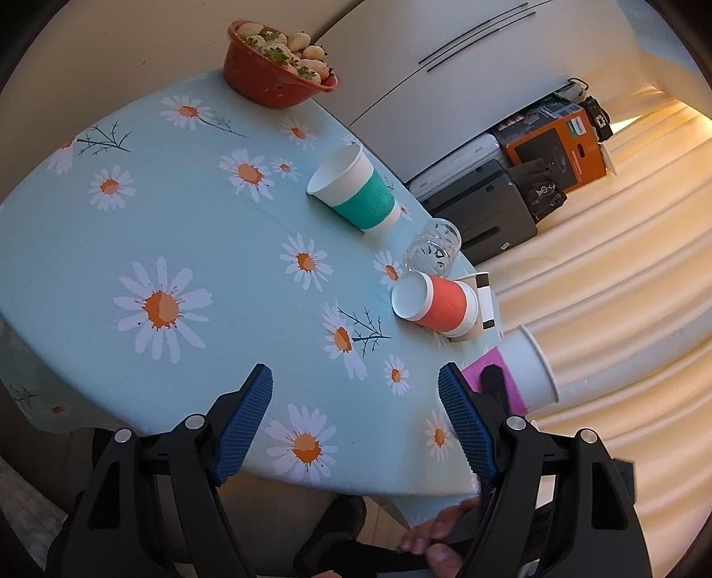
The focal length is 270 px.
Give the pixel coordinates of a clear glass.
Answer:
(434, 249)

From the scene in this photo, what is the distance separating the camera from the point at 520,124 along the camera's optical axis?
1.059 m

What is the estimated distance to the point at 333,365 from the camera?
218 millimetres

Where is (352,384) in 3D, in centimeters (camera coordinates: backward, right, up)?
(-22.6, -0.4, -7.4)

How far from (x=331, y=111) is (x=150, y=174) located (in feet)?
4.974

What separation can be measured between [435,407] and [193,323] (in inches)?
10.75

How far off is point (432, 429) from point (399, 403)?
66mm

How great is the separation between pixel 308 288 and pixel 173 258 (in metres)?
0.114

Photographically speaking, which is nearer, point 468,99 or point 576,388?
point 576,388

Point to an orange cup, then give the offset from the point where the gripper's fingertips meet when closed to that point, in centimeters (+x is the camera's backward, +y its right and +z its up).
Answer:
(434, 307), offset (-15.1, 8.2, 2.4)

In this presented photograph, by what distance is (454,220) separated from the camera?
1.233m

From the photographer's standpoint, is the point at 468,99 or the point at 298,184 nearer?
the point at 298,184

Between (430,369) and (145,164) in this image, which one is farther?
(430,369)

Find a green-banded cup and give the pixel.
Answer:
(356,196)

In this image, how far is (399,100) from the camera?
1.208 metres

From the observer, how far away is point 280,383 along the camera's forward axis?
0.179 m

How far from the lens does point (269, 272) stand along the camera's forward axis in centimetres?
20.8

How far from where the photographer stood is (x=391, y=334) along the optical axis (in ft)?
0.954

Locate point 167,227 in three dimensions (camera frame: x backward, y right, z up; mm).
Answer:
(-154, -132, 48)

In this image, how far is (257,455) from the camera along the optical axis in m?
0.143
